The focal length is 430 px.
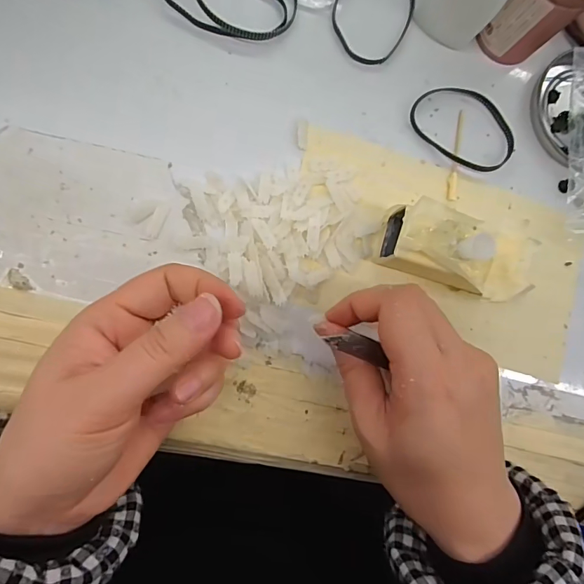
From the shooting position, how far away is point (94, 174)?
23.7 centimetres

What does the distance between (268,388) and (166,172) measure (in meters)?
0.136

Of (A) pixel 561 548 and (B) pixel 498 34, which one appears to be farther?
(B) pixel 498 34

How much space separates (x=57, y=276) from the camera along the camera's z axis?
232 millimetres

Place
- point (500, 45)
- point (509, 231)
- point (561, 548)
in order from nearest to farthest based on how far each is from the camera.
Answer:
point (561, 548), point (509, 231), point (500, 45)

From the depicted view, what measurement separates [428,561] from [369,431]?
0.087 meters

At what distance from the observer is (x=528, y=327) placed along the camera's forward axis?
0.277 meters

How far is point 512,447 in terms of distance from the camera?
0.270 meters

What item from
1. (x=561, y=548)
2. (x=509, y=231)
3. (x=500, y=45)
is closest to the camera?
(x=561, y=548)

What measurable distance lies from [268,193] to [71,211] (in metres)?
0.108

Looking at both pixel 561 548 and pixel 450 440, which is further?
pixel 561 548

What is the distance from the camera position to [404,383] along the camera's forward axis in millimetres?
182

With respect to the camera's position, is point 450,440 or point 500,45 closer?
point 450,440

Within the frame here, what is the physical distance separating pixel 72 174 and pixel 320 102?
14.8cm

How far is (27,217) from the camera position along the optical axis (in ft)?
0.754

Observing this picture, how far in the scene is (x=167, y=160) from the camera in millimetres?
243

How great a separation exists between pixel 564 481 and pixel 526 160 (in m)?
0.209

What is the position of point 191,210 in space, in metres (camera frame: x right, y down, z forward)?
(-0.058, -0.046, 0.244)

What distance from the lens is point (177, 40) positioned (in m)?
0.246

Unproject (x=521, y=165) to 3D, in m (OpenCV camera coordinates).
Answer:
(0.151, -0.083, 0.281)

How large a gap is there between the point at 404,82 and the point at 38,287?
246 mm

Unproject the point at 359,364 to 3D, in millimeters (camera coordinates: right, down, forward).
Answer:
(33, 36, 212)

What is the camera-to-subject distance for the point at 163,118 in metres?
0.245
